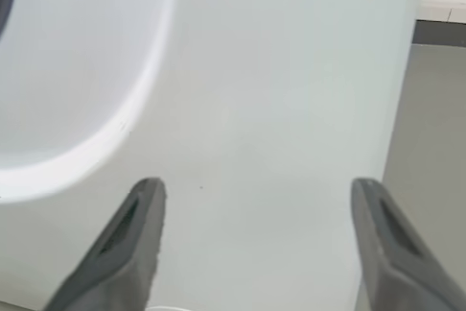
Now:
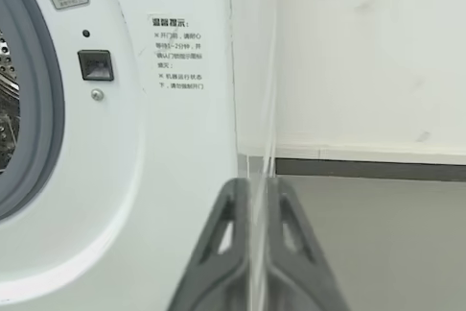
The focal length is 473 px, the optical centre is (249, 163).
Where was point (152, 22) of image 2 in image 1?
out of view
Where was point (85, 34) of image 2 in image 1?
out of view
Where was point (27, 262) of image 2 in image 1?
[15, 144]
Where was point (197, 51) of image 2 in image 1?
out of view
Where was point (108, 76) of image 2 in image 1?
out of view
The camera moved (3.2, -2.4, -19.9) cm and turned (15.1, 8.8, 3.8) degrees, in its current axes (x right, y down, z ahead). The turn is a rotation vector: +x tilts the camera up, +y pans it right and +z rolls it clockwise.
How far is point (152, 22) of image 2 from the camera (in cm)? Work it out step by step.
Same point in image 1: out of view, so can't triangulate
Estimated depth ~ 28.9 cm
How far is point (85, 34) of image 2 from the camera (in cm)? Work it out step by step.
Same point in image 1: out of view, so can't triangulate
Estimated depth ~ 31.9 cm
